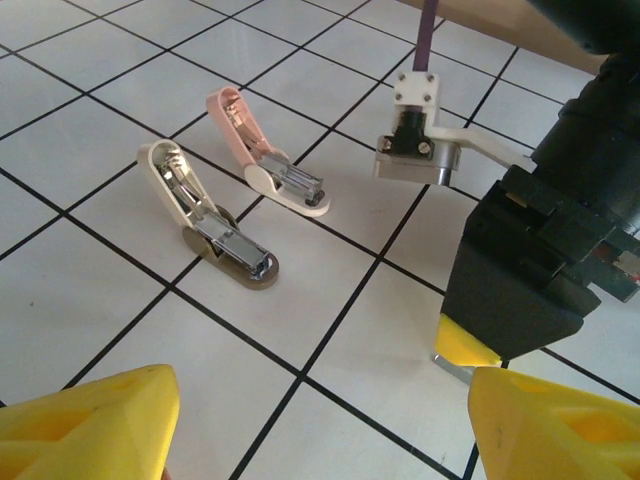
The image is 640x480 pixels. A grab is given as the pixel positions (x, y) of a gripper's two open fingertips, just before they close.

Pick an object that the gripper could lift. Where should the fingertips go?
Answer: [[259, 207], [289, 146]]

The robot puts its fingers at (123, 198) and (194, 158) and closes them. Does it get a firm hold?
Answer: Yes

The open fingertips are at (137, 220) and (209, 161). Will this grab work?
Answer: Yes

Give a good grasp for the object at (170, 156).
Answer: [[133, 215], [222, 175]]

